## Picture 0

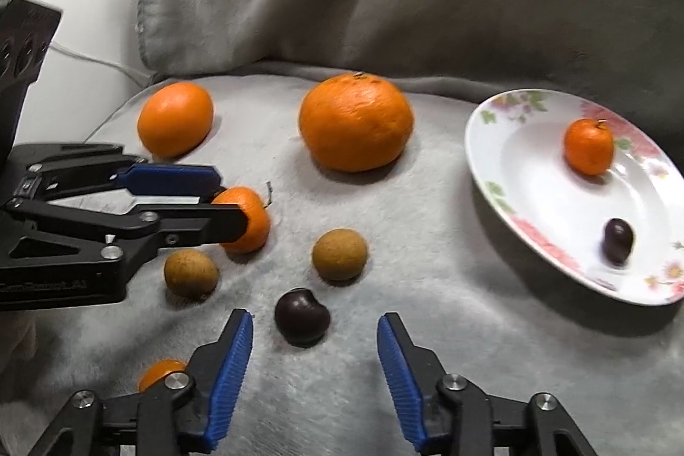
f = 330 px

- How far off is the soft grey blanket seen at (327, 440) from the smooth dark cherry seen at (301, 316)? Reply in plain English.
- It's about 0.05 metres.
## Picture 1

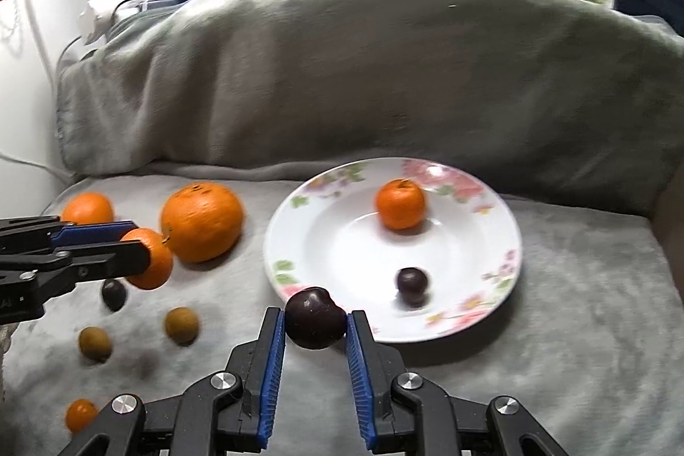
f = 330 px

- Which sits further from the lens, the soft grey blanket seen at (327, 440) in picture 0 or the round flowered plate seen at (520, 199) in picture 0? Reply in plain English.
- The farther one is the round flowered plate.
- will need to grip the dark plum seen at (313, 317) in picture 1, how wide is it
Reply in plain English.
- Looks like 0.02 metres.
